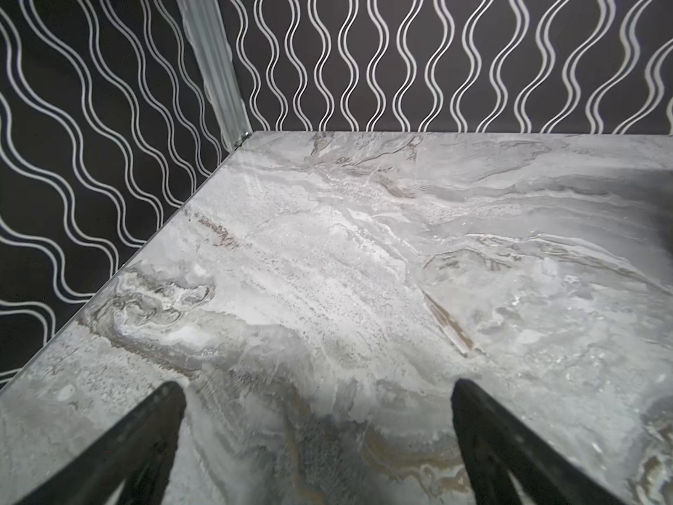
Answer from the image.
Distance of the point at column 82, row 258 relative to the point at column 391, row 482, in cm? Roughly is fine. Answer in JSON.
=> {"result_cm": 34}
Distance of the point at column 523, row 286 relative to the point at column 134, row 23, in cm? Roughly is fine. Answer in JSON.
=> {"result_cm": 48}
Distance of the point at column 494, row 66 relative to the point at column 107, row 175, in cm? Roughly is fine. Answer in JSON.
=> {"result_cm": 50}
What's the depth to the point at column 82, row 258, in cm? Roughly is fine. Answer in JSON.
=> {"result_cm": 29}
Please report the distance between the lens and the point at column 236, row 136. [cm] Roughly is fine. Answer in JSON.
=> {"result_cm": 49}
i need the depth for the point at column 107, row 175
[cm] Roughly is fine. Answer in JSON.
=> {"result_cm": 30}
